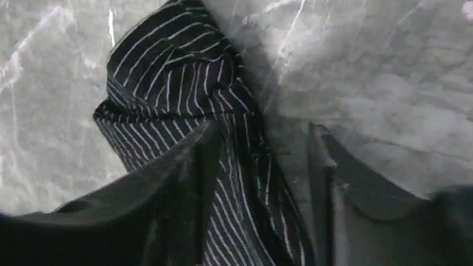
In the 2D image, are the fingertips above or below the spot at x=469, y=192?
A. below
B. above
B
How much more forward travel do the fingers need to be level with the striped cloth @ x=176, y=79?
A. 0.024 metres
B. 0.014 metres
A
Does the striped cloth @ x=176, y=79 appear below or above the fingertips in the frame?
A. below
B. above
B
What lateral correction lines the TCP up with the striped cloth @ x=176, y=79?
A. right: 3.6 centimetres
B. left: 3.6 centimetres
B
